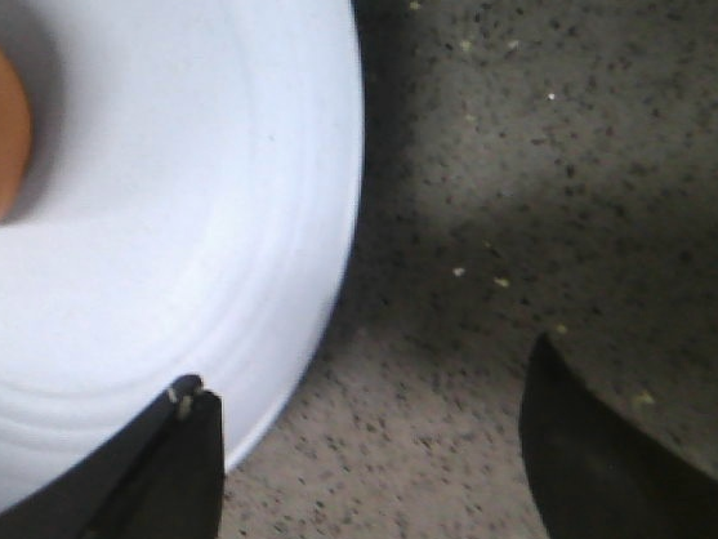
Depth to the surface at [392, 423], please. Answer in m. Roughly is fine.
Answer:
0.19 m
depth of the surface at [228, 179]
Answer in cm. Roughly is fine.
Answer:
18 cm
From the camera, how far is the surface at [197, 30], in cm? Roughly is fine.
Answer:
18 cm
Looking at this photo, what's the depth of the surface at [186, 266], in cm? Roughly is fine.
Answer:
19 cm
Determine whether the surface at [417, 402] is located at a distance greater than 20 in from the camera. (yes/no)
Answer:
no
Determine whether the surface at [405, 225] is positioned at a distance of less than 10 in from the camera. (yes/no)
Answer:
yes
